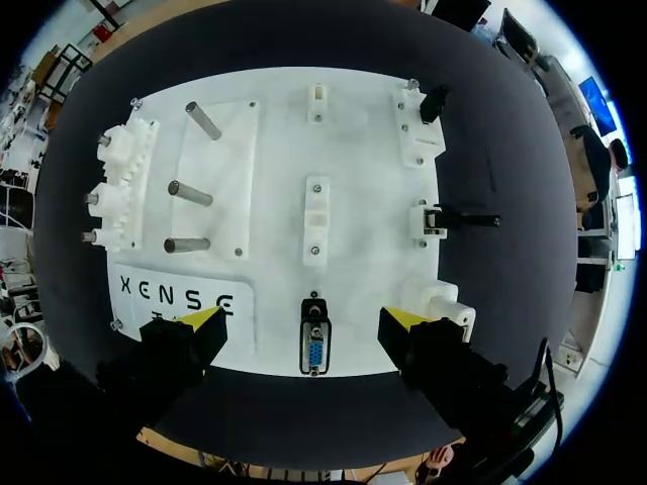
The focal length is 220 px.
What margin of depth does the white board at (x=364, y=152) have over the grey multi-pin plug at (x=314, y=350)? Around 4.8 cm
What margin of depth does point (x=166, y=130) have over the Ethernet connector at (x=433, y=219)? Around 2.3 cm
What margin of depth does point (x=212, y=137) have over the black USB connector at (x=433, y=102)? Around 3.0 cm
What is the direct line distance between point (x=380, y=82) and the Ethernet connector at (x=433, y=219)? Around 12.7 cm
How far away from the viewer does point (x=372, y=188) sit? Around 14.2 cm
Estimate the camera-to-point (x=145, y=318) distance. Around 13.6 cm
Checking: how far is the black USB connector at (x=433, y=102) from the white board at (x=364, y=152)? Around 6.3 cm
